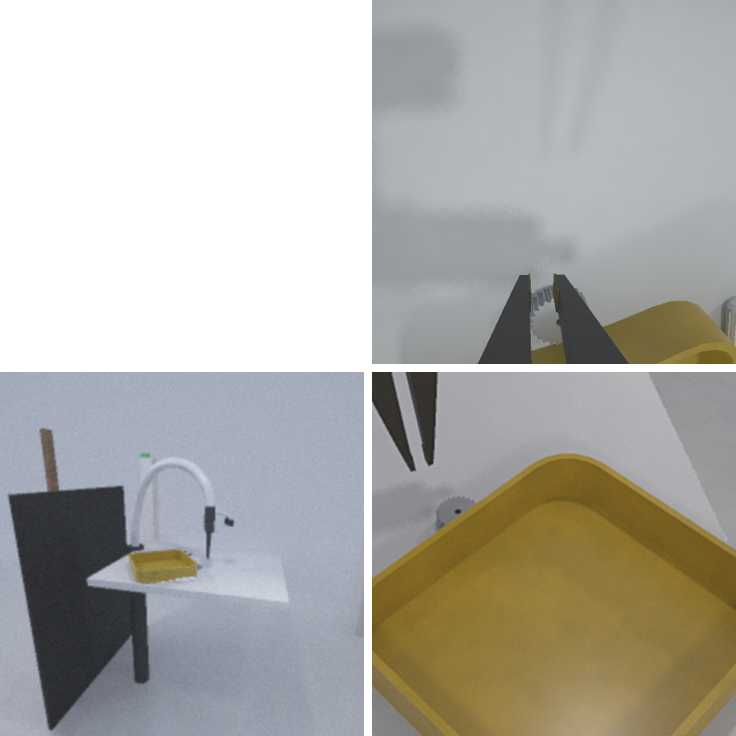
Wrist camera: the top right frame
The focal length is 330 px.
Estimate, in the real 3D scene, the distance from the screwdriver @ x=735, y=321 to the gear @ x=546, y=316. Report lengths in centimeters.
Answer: 14.7 cm.
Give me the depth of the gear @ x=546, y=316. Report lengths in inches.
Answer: 7.1 in.
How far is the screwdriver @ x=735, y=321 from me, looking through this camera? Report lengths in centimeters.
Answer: 20.8 cm.
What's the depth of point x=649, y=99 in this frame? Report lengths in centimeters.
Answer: 17.6 cm.
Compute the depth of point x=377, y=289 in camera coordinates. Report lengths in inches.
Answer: 7.0 in.
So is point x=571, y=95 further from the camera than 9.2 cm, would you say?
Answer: Yes.
